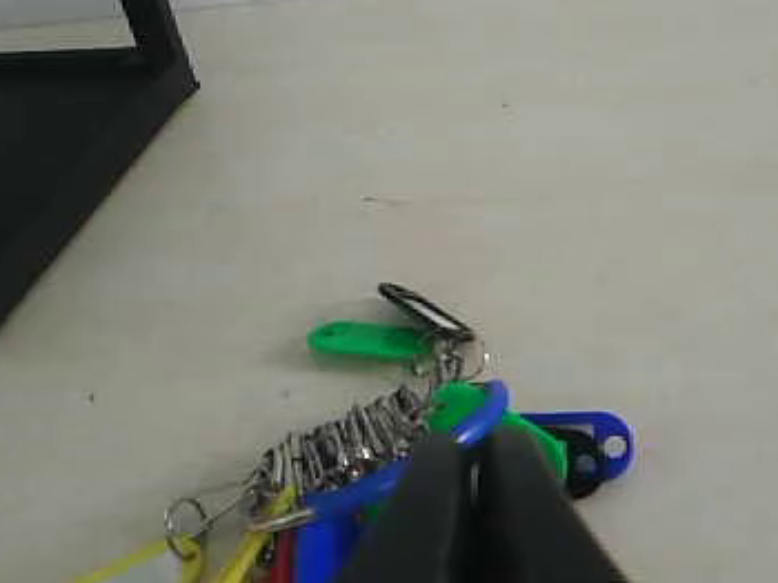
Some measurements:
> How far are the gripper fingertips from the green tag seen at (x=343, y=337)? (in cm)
Approx. 29.6 cm.
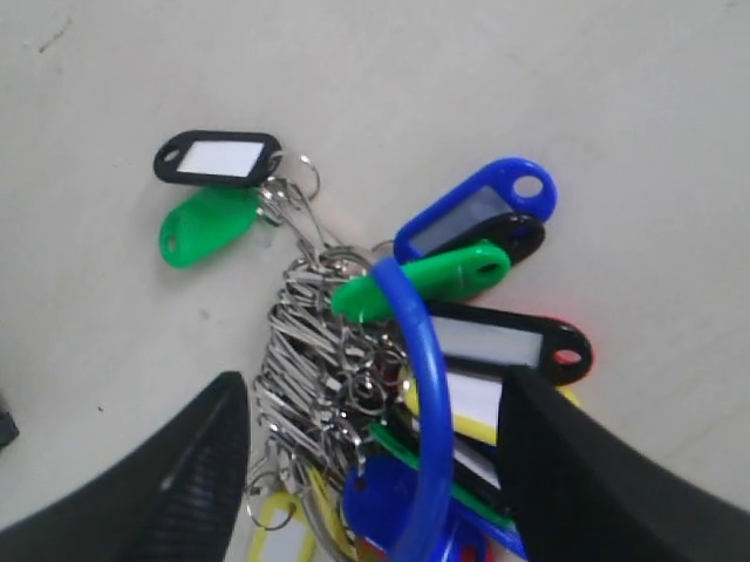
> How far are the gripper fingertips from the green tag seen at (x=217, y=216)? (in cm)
Approx. 10.1 cm.
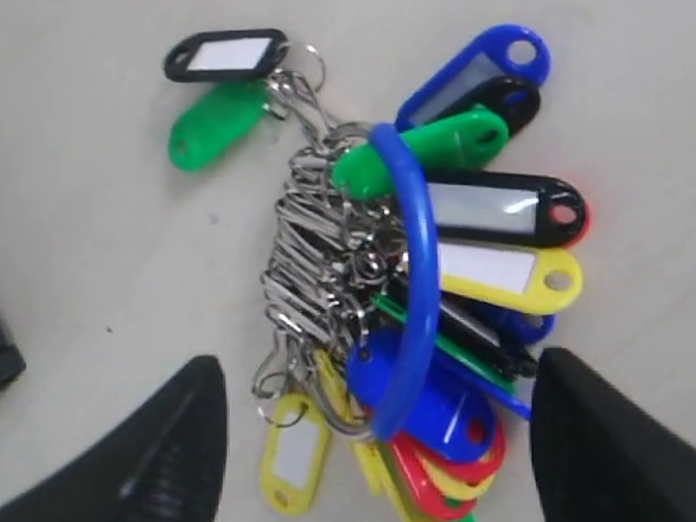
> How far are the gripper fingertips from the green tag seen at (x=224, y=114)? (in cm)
Approx. 13.9 cm.
